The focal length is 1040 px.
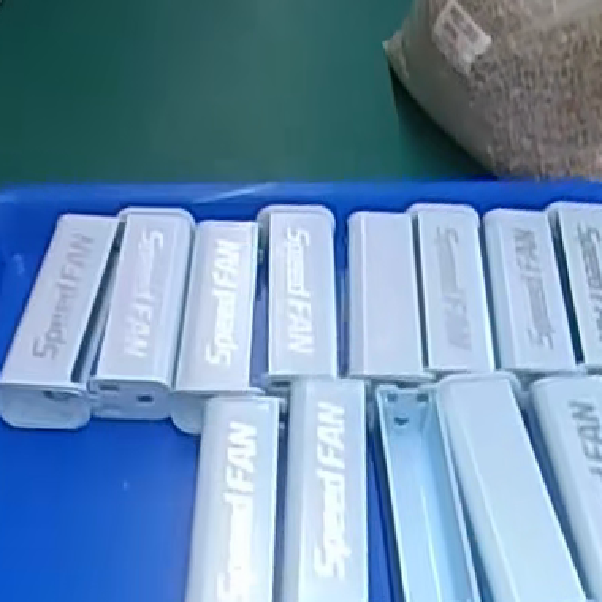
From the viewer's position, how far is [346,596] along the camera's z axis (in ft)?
1.19

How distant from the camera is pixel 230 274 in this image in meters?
0.46

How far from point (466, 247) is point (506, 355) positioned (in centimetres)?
6.5

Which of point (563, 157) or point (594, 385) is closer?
point (594, 385)

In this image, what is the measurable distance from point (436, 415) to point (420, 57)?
21.8 centimetres

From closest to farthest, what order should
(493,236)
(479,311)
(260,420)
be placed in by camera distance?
(260,420) < (479,311) < (493,236)

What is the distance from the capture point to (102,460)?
42.8 centimetres

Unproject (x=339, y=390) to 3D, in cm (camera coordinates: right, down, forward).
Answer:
(1.6, 3.6, 41.8)

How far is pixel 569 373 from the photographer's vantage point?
0.43 metres

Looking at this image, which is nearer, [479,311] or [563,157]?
[479,311]

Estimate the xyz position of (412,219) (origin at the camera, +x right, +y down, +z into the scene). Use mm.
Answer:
(54, -39, 499)

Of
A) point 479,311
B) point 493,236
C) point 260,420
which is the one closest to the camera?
point 260,420

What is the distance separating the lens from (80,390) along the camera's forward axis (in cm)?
42.0

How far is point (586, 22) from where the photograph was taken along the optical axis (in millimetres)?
491

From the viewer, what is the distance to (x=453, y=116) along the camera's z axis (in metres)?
0.54

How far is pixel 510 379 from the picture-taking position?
0.43m

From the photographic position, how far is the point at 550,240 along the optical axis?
495 mm

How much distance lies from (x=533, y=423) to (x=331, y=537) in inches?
4.23

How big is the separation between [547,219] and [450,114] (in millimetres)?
84

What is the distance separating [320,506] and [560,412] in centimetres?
10.8

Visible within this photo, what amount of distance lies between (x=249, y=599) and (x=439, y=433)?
0.12m

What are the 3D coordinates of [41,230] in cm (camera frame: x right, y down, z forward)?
(-12.1, -3.3, 48.7)

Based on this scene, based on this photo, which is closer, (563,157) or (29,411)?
(29,411)
